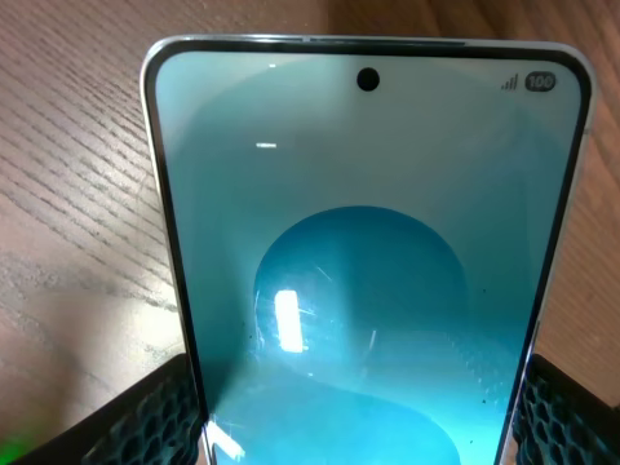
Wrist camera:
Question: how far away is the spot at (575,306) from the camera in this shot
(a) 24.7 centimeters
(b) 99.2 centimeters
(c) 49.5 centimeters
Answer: (a) 24.7 centimeters

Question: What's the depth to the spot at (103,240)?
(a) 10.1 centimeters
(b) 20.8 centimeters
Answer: (b) 20.8 centimeters

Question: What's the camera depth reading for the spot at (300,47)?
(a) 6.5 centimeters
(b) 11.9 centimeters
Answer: (a) 6.5 centimeters

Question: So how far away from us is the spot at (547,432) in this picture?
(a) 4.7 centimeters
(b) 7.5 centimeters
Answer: (b) 7.5 centimeters

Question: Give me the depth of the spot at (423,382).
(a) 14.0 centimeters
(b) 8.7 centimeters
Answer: (b) 8.7 centimeters

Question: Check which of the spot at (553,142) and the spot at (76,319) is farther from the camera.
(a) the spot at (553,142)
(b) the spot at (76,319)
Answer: (b) the spot at (76,319)

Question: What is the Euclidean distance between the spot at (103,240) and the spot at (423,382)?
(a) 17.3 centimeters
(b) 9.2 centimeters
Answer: (a) 17.3 centimeters

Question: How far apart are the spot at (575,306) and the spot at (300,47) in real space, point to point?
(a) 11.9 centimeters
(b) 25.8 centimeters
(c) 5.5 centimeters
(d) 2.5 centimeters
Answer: (b) 25.8 centimeters

